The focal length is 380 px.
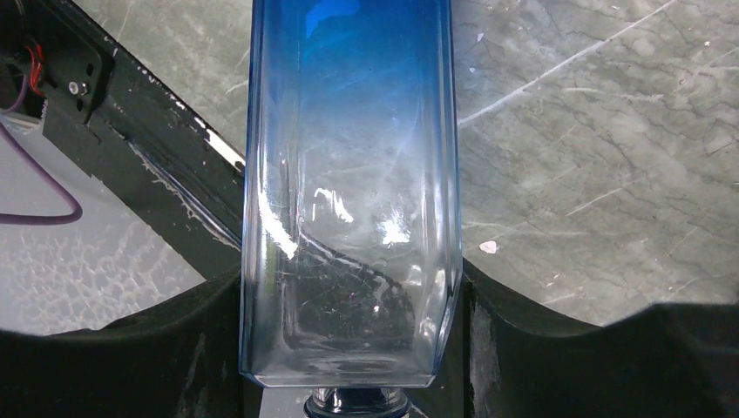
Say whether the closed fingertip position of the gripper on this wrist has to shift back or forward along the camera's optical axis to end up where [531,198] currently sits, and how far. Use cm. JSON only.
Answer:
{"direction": "forward", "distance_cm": 7.6}

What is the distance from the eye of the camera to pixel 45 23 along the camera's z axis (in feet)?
0.996

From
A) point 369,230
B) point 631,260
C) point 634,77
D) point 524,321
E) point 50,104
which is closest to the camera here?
point 524,321

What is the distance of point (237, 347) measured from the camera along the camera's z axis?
0.098m

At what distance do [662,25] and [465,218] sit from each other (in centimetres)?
14.0

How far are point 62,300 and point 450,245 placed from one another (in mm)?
501

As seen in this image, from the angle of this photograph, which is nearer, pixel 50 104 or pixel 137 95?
pixel 137 95

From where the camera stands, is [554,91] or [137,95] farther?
[137,95]

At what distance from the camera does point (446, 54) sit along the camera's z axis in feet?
0.355

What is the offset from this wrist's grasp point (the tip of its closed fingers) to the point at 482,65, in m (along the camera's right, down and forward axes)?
(0.066, -0.099, 0.065)

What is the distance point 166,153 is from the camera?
1.015 feet

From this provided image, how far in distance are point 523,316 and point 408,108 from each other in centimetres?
6.0

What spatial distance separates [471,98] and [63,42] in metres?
0.327

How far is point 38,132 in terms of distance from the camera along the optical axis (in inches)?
13.86

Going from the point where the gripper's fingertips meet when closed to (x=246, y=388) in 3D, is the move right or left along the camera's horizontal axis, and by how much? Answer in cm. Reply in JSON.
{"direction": "left", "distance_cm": 3.1}

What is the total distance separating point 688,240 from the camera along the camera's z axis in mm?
204

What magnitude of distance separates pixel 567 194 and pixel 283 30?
0.597ft

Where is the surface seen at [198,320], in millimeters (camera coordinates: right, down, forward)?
(-37, 23, 77)

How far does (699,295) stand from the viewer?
0.209 meters

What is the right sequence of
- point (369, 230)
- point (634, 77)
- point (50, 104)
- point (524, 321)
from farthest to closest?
1. point (50, 104)
2. point (634, 77)
3. point (369, 230)
4. point (524, 321)

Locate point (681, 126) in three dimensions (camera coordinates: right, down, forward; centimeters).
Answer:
(15.6, -4.1, 19.1)

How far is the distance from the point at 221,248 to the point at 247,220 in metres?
0.233

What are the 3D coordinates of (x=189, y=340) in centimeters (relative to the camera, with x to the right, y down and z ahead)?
(-3.6, 2.6, 7.3)

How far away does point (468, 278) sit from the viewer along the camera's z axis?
104 millimetres

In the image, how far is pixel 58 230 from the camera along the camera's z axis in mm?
385

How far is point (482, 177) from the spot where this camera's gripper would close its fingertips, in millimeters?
115

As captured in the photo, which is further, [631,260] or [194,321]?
[631,260]
